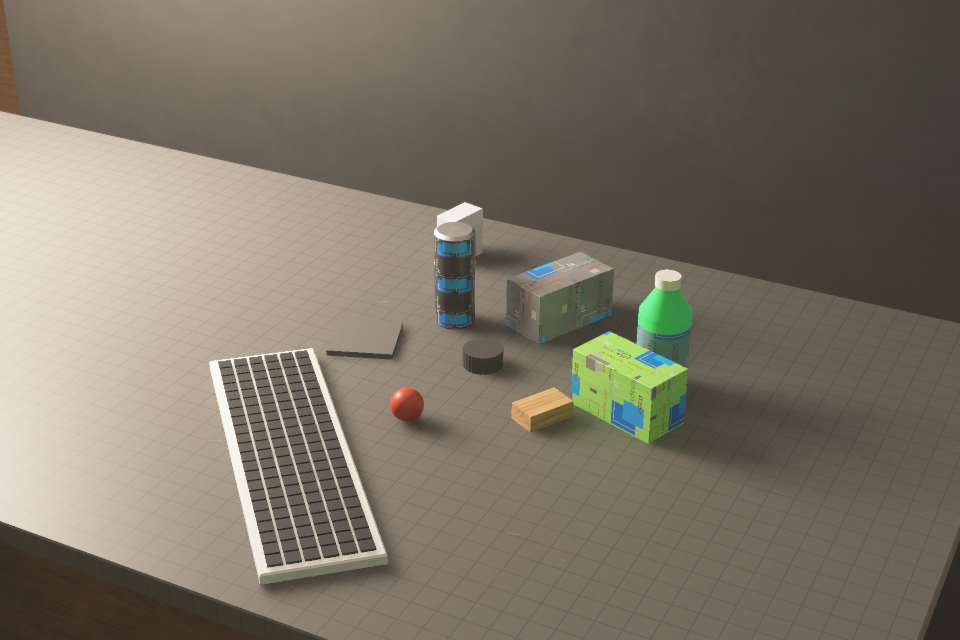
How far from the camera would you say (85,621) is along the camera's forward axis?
285.1 centimetres

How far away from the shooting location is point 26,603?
2895 millimetres

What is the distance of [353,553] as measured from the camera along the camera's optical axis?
1514mm

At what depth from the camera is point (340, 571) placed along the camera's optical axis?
4.948 feet

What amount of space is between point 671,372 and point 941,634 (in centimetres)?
101.1

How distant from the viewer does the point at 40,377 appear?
1838 mm

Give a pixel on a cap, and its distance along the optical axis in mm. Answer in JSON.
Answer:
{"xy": [482, 356], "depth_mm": 1845}

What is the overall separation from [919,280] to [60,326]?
1.217m

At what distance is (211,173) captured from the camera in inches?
94.18

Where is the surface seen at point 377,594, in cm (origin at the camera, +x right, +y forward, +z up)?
(-10.1, 148.0, -27.1)

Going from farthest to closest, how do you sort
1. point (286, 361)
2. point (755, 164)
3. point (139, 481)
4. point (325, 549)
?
1. point (755, 164)
2. point (286, 361)
3. point (139, 481)
4. point (325, 549)

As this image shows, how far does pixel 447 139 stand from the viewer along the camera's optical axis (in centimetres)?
246.5

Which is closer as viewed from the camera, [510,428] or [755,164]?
[510,428]

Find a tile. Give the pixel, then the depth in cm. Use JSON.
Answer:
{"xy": [364, 338], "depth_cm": 191.3}

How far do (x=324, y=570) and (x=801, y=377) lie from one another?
2.229 ft

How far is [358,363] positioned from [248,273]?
0.978 ft

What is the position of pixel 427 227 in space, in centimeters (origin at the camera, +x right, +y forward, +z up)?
(-7.8, 222.2, 13.7)

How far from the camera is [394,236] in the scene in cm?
219.5
